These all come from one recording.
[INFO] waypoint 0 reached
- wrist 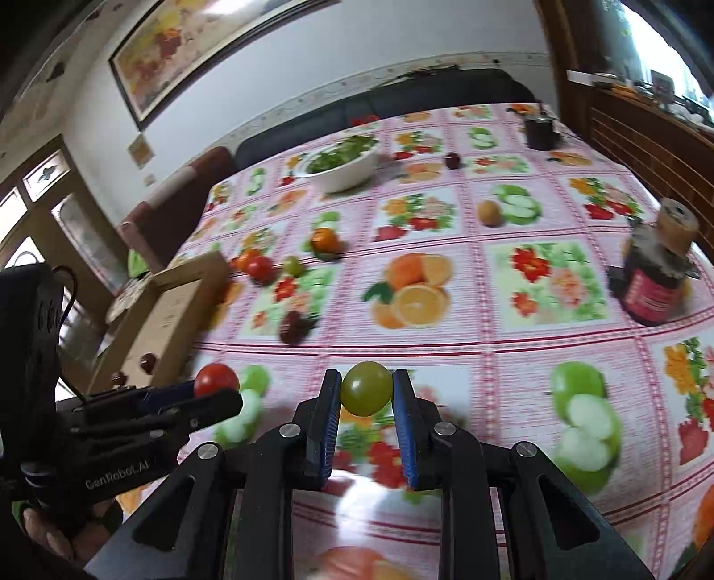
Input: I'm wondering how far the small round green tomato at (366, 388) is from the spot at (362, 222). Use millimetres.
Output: Roughly 259 mm.
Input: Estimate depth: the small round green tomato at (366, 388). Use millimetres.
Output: Roughly 109 mm.
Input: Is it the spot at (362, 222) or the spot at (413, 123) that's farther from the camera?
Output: The spot at (413, 123).
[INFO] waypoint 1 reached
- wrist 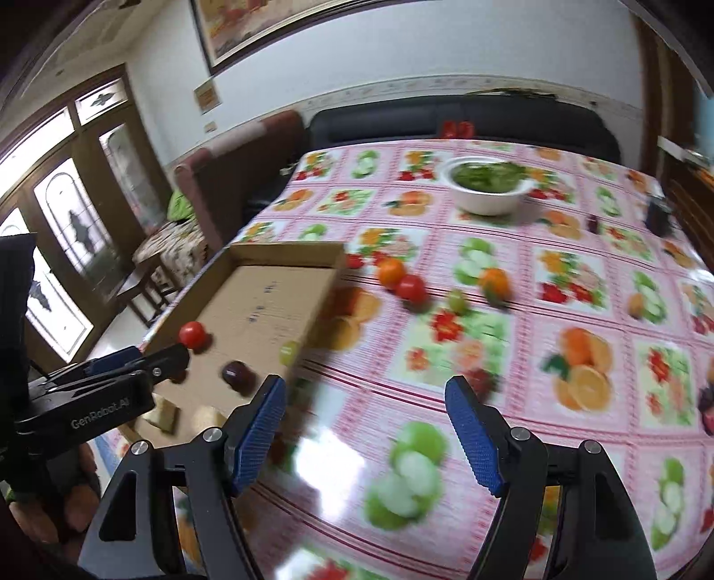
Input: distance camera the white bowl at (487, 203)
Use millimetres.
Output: Roughly 325 mm.
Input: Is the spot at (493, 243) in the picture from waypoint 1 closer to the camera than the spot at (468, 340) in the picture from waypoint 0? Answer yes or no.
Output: No.
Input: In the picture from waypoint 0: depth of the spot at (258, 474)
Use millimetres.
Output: Roughly 56 mm.
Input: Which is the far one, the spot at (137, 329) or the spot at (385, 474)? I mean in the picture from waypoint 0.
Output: The spot at (137, 329).
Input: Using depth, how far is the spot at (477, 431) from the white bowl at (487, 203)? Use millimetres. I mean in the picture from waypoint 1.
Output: Roughly 329 mm.
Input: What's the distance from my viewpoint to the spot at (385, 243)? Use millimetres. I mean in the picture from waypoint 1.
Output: Roughly 360 mm.
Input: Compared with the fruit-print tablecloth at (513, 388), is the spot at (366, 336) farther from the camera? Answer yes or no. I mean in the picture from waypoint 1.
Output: Yes.
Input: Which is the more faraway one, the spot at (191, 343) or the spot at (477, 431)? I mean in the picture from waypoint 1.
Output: The spot at (191, 343).
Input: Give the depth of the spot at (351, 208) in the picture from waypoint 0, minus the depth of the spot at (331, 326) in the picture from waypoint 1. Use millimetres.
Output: 84 mm.
